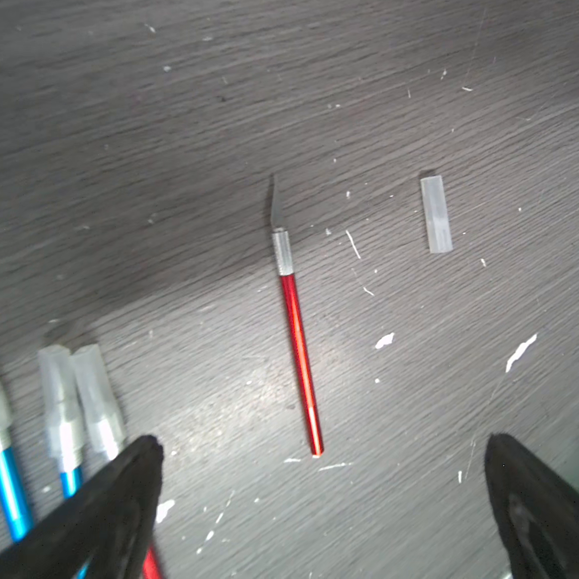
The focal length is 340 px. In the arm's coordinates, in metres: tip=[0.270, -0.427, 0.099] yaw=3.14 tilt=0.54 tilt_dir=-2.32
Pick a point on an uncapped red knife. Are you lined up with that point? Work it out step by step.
Uncapped red knife: at (299, 362)
Going straight down, the gripper lands at: (256, 362)
Offset right in the image ≈ 0.021 m
Offset up in the image ≈ -0.002 m
Image right, in the arm's axes = (cos(yaw), sin(yaw)) = (cos(3.14), sin(3.14)) = (-1.000, 0.002)
Image up, in the arm's axes = (-sin(yaw), cos(yaw)) = (-0.002, -1.000)
Move = offset right × image right + offset up × image up = 0.021 × (-1.000, 0.002) + (-0.002) × (-0.002, -1.000) = (-0.021, 0.002) m
Goal = tip + move = (0.270, -0.427) + (-0.021, 0.002) = (0.249, -0.425) m
Length of the move = √((-0.021)² + 0.002²) = 0.021 m
Lined up (within 0.02 m)? 0.021 ≥ 0.02, so no
